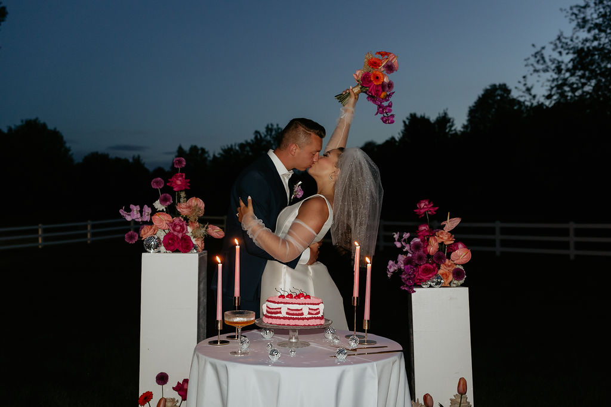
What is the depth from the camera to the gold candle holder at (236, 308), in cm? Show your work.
Edges: (239, 292), (231, 339)
True size parallel to the image plane: about 30.6 cm
Apparent size = sqrt((239 - 231)^2 + (339 - 292)^2) = 48 px
Focal length: about 540 px
Depth = focal length * true size / apparent size = 540 * 30.6 / 48 = 344.2 cm
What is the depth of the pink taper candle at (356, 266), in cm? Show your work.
Edges: (357, 241), (355, 297)
True size parallel to the image plane: about 35.1 cm
Apparent size = sqrt((357 - 355)^2 + (297 - 241)^2) = 56 px
Depth = focal length * true size / apparent size = 540 * 35.1 / 56 = 338.5 cm
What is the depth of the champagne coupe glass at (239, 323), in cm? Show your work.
Edges: (239, 310), (239, 355)
True size parallel to the image plane: about 28.7 cm
Apparent size = 355 - 310 = 45 px
Depth = focal length * true size / apparent size = 540 * 28.7 / 45 = 344.4 cm
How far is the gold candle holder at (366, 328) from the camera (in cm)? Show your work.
Edges: (367, 319), (367, 345)
True size parallel to the image plane: about 17.6 cm
Apparent size = 345 - 319 = 26 px
Depth = focal length * true size / apparent size = 540 * 17.6 / 26 = 365.5 cm
